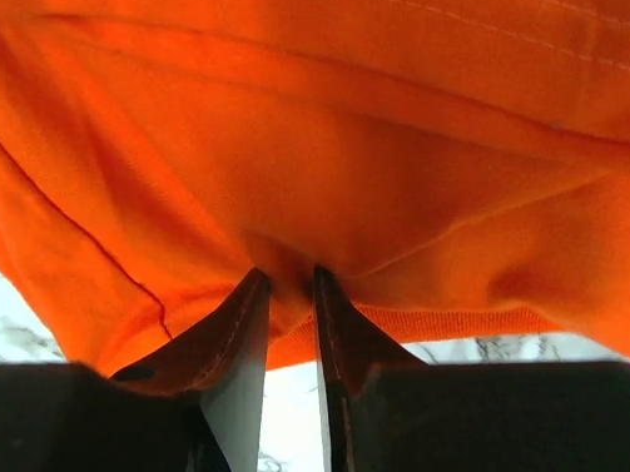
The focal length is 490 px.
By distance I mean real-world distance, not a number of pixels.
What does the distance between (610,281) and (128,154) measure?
0.126m

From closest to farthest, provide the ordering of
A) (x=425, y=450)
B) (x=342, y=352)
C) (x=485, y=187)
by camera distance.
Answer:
(x=425, y=450)
(x=342, y=352)
(x=485, y=187)

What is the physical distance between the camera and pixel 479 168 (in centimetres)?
10.8

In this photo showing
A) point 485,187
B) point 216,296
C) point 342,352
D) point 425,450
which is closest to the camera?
point 425,450

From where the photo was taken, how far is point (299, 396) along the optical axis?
0.202m

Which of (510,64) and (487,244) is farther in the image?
(487,244)

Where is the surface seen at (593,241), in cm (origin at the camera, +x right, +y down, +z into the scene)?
(6.5, 0.1, 11.4)

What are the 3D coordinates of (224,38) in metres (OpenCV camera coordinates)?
(-0.020, -0.044, 0.107)

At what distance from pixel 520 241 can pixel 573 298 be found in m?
0.020

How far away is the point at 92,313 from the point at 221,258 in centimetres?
5.6

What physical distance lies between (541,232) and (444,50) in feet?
0.164

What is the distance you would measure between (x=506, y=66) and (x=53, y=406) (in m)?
0.095

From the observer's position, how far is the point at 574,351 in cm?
15.8

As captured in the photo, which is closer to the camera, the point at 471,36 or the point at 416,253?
the point at 471,36

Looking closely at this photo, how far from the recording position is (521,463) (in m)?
0.031

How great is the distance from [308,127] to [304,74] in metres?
0.012

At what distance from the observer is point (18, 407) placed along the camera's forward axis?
0.034 m

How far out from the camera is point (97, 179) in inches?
5.32

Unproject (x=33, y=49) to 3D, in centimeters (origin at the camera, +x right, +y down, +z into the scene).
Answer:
(-6.8, -4.5, 11.5)

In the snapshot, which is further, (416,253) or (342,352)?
(416,253)

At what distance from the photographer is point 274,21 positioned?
0.102 m

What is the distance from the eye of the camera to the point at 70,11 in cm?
10.6

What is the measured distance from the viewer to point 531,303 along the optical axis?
5.00 inches
